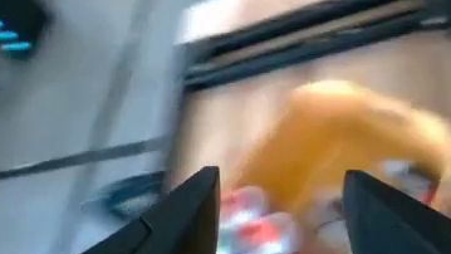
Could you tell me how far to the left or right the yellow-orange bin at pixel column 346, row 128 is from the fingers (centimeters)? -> right 7.3 cm
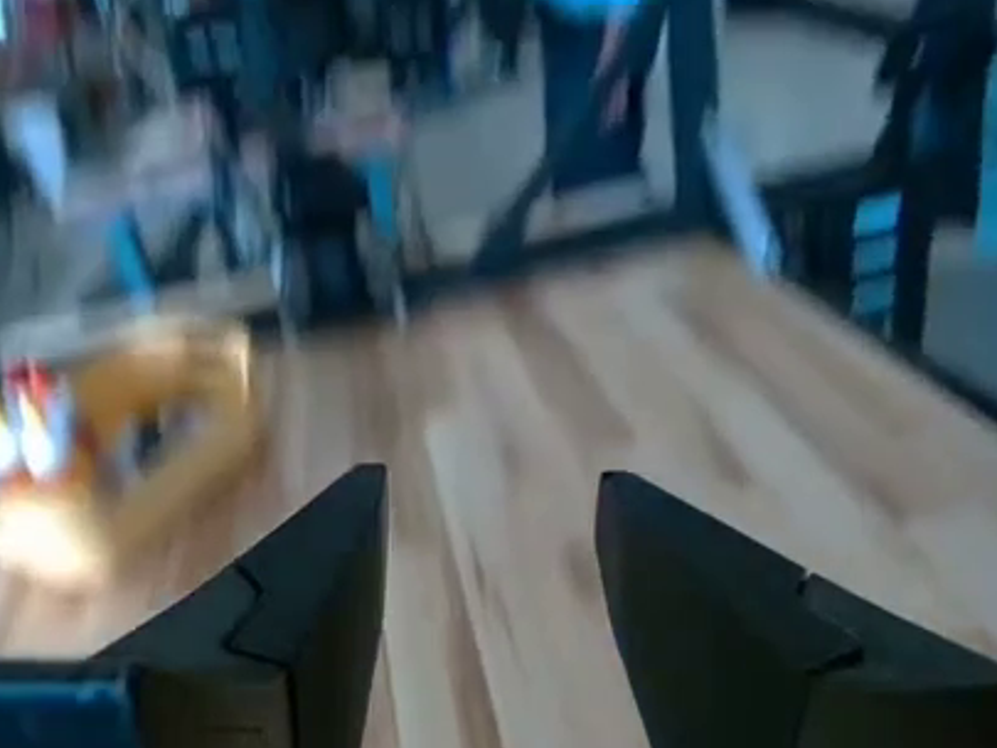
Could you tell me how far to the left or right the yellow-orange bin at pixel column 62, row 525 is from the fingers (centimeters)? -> left 23.1 cm
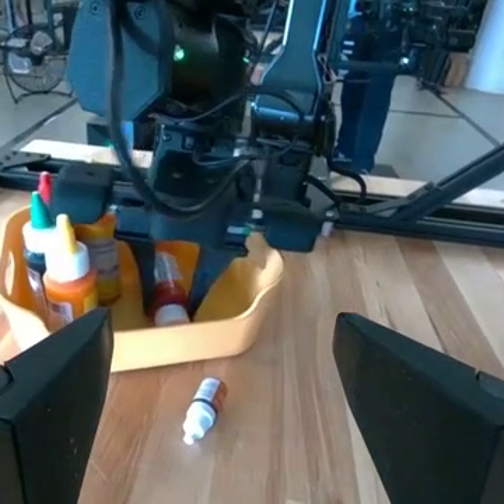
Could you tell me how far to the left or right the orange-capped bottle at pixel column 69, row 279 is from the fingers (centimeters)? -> left 9.0 cm
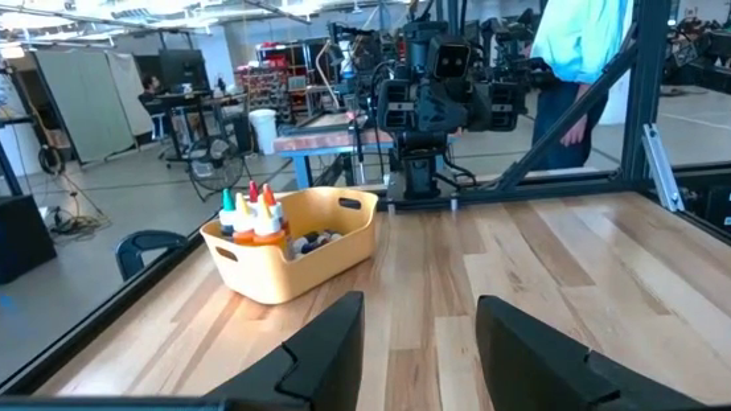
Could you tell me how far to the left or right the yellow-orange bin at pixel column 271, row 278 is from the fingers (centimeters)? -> left 14.0 cm
